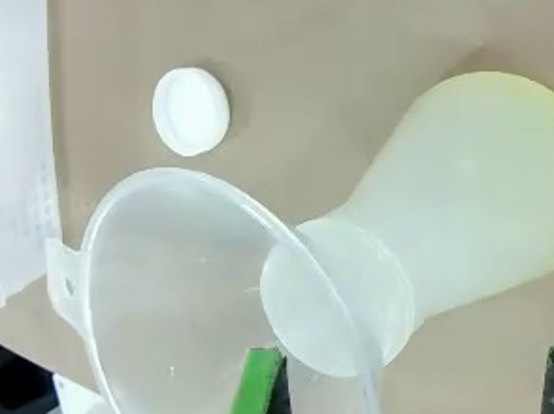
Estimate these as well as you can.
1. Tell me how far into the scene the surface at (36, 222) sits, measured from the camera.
52.4 cm.
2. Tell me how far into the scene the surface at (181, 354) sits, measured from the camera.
19.6 cm.
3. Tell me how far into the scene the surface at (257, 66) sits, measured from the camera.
39.2 cm.
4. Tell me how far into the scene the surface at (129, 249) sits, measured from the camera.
18.0 cm.
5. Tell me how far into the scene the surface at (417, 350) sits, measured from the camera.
38.1 cm.
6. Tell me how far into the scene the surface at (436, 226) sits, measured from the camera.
20.4 cm.
